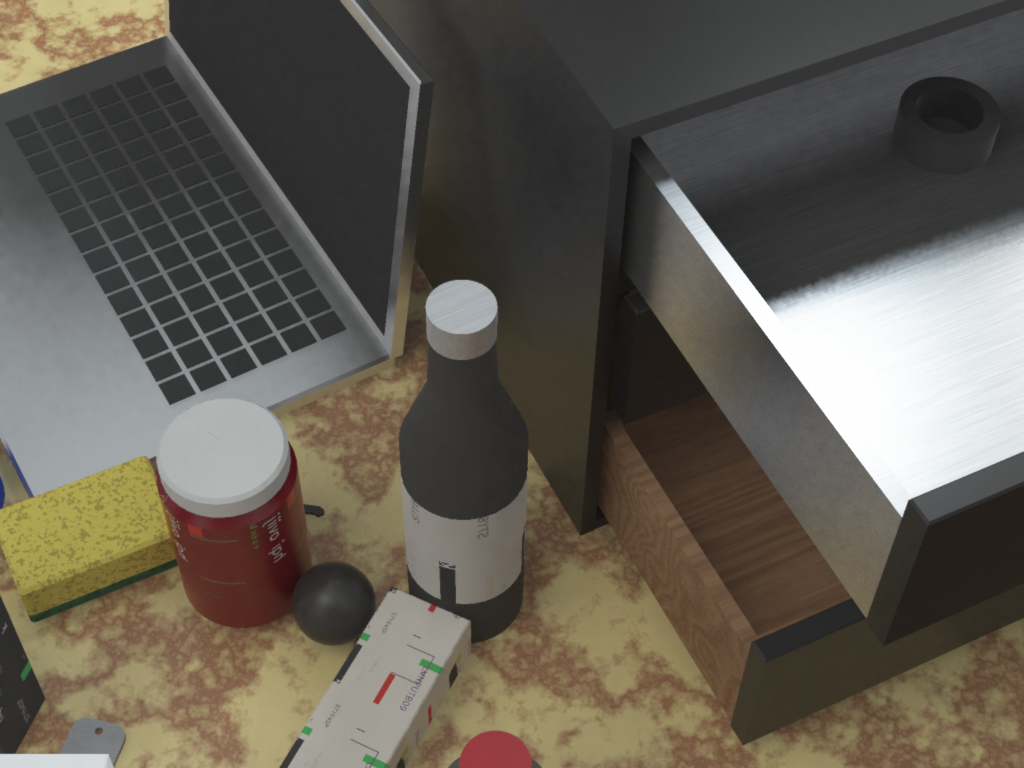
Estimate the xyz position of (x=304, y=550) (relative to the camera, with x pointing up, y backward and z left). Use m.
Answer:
(-0.085, -0.856, 0.105)

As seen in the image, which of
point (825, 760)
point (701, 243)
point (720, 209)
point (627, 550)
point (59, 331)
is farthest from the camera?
point (59, 331)

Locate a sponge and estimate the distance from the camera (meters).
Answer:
(86, 538), 0.868 meters

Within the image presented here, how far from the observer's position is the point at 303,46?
935 millimetres

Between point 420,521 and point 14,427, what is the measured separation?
0.905ft

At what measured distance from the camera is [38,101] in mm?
1096

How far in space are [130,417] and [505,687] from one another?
0.264 m

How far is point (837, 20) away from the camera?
2.356ft

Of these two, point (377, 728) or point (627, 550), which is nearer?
point (377, 728)

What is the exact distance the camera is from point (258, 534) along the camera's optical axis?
80.3 cm

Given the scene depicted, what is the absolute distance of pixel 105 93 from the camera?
1.100 metres

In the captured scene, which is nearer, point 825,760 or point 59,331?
point 825,760

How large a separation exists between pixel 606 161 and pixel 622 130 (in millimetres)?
20

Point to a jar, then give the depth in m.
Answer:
(233, 511), 0.786 m

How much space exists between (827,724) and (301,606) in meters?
0.269

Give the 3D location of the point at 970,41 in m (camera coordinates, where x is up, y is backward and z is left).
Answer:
(0.173, -0.853, -0.232)

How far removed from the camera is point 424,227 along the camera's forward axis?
3.238 feet

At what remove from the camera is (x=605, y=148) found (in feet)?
2.261

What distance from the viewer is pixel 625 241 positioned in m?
0.745
